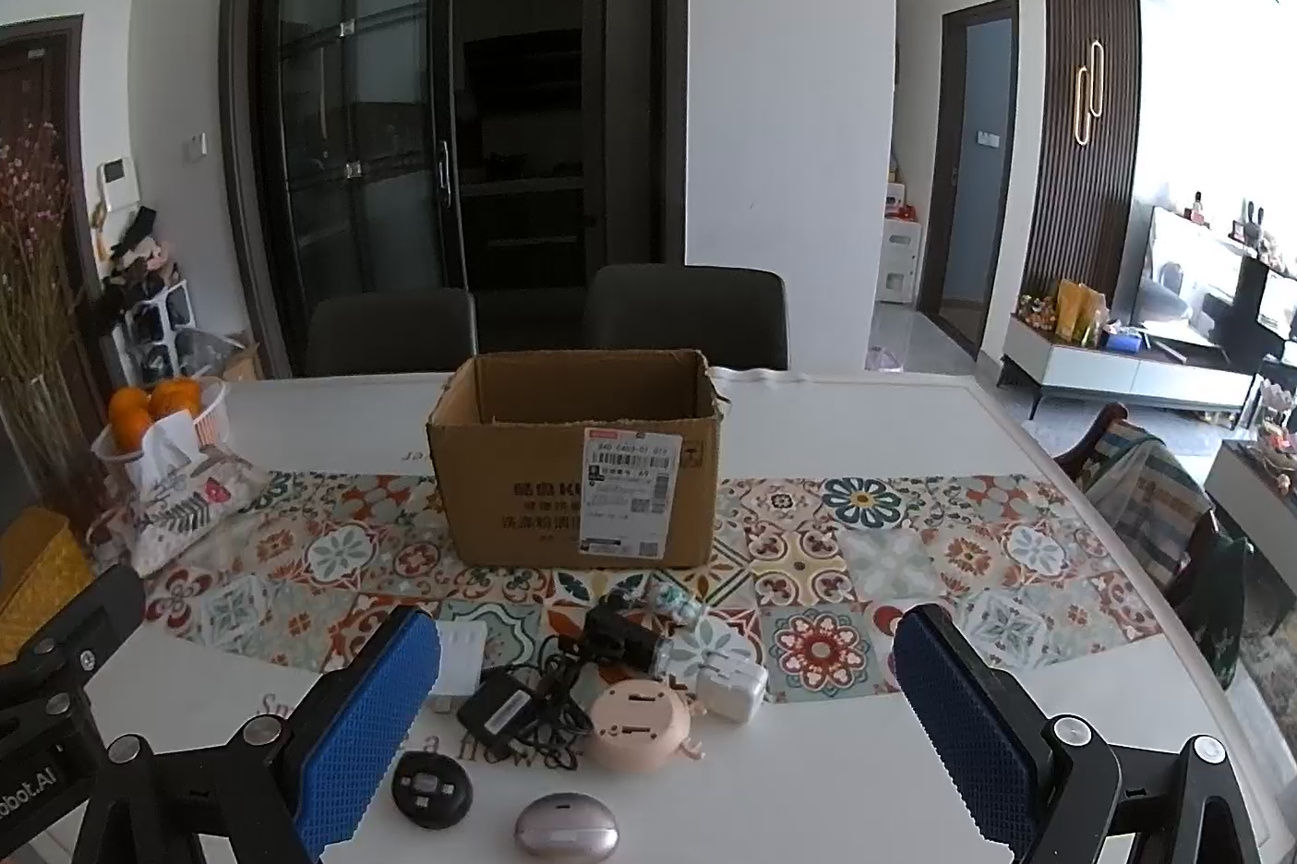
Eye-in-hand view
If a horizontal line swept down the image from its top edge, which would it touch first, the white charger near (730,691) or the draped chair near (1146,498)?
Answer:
the draped chair
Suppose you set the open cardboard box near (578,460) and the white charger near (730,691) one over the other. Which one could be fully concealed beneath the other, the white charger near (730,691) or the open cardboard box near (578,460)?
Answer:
the white charger
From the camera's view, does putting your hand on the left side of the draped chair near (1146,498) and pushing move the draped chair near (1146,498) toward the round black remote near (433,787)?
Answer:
no
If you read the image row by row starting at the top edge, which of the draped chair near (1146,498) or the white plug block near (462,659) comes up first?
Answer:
the draped chair
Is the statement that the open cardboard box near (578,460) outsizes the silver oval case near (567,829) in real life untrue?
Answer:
no
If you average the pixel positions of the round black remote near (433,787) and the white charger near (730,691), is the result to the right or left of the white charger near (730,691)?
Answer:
left
